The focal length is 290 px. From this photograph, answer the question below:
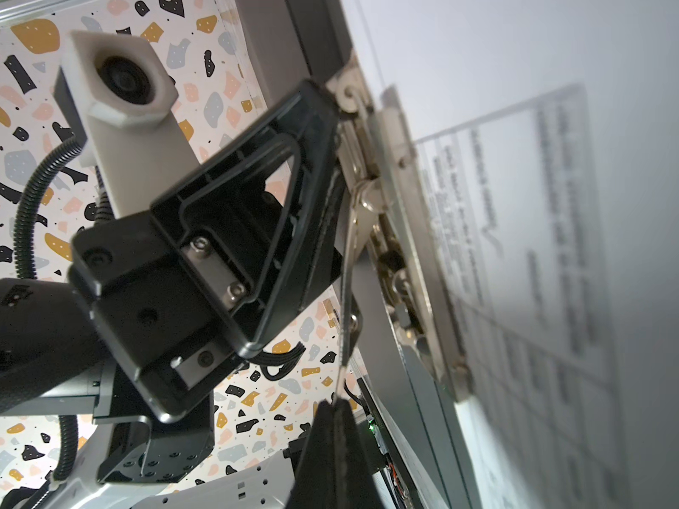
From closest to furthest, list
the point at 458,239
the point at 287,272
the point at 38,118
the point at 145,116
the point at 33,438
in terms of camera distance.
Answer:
the point at 458,239, the point at 287,272, the point at 145,116, the point at 38,118, the point at 33,438

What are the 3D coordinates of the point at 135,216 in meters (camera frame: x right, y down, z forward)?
(-0.077, -0.014, 0.105)

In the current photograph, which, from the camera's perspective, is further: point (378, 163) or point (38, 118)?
point (38, 118)

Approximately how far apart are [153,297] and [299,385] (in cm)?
71.0

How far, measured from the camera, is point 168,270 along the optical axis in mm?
110

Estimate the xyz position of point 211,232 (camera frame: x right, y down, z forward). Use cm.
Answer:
(-4.8, -0.8, 10.6)

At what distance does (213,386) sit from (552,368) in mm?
108

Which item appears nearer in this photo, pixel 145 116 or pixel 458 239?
pixel 458 239

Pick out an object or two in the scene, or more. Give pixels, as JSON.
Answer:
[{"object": "metal spine clip", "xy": [399, 246]}]

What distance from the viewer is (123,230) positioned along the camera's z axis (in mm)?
101

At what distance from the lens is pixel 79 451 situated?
0.22 m

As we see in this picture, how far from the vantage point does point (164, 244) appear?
10.6 centimetres

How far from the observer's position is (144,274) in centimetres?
10.4

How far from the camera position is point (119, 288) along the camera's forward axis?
0.10 meters

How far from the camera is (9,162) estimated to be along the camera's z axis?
50.9 centimetres

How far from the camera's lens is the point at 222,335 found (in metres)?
0.11

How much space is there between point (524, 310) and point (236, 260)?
0.297ft

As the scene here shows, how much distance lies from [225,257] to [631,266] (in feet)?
0.36
